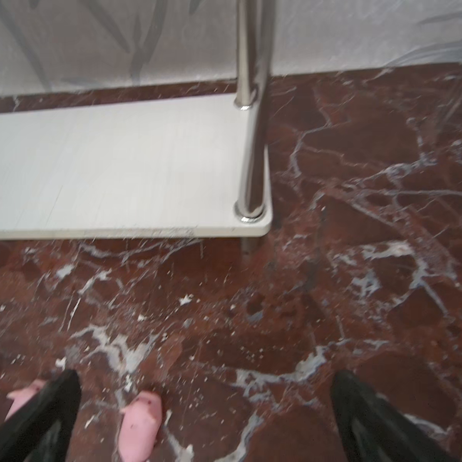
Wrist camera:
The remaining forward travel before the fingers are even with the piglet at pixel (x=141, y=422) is 64 millimeters.
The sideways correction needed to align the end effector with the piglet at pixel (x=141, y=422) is 48 millimeters left.
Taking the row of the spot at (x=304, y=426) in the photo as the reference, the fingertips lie above it.
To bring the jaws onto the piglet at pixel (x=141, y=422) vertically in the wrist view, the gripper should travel 138 millimeters down.
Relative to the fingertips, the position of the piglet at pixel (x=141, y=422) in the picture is lower.
